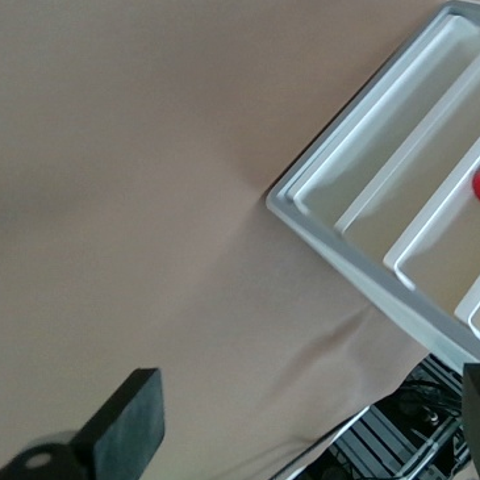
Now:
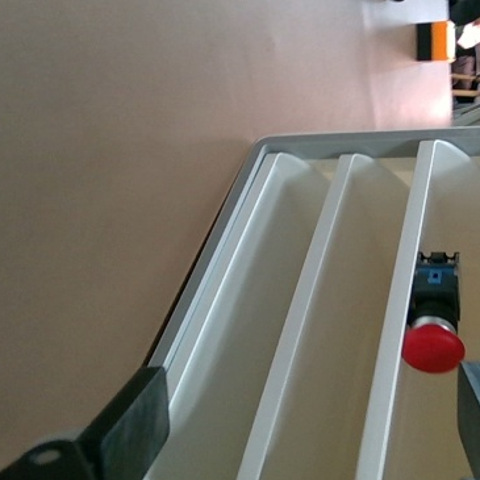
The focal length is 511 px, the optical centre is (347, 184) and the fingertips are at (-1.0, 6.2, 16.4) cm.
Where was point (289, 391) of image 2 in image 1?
[392, 185]
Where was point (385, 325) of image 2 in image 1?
[462, 161]
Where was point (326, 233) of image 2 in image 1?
[459, 89]
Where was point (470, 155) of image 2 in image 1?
out of view
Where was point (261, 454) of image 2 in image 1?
[358, 210]
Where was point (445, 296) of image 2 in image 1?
out of view
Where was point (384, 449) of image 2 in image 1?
[424, 231]
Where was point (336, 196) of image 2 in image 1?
out of view
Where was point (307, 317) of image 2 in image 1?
[420, 143]
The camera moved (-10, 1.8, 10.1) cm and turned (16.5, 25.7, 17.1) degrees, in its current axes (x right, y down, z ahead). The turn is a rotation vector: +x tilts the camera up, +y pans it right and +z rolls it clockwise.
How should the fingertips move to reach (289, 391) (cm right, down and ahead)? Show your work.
Match in image 1: (392, 185)
Lens distortion: small
Without the rotation = (392, 185) rotated by (-16.5, -25.7, -17.1) degrees = (175, 364)
Disparity in x = 175 - 289 = -114 px
Pixels from centre = 175 - 347 = -172 px
Depth = (focal length * move right - pixels from centre * move ahead) / disparity = (511 * (-10) - (-172) * 10.1) / (-114) = (-5110 - (-1737.2)) / (-114) = -3372.8 / (-114) = 29.6 cm
Right of the camera = (x - centre x) * depth / focal length = (289 - 347) * 29.6 / 511 = -3.4 cm
Down from the camera = (y - centre y) * depth / focal length = (391 - 184) * 29.6 / 511 = 12.0 cm
Offset = (right, down, depth) - fingertips = (-3.4, 12.0, 29.6) - (-1.0, 6.2, 16.4) = (-2.4, 5.8, 13.2) cm
Between the fingers? no
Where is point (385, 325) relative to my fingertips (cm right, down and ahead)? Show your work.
Match in image 1: (462, 161)
Lens distortion: small
Without the rotation = (462, 161) rotated by (-16.5, -25.7, -17.1) degrees = (241, 312)
Disparity in x = 241 - 385 = -144 px
Pixels from centre = 241 - 347 = -106 px
Depth = (focal length * move right - pixels from centre * move ahead) / disparity = (511 * (-10) - (-106) * 10.1) / (-144) = (-5110 - (-1070.6)) / (-144) = -4039.4 / (-144) = 28.1 cm
Right of the camera = (x - centre x) * depth / focal length = (385 - 347) * 28.1 / 511 = 2.1 cm
Down from the camera = (y - centre y) * depth / focal length = (325 - 184) * 28.1 / 511 = 7.8 cm
Offset = (right, down, depth) - fingertips = (2.1, 7.8, 28.1) - (-1.0, 6.2, 16.4) = (3.1, 1.6, 11.7) cm
Between the fingers? no
